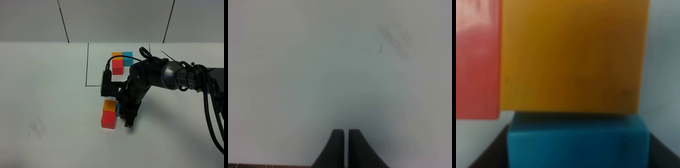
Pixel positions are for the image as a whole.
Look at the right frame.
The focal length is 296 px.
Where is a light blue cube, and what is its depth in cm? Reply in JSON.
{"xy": [578, 149], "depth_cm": 9.1}
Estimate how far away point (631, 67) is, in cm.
8.4
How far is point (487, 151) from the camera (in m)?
0.10
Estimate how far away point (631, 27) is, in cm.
8.2
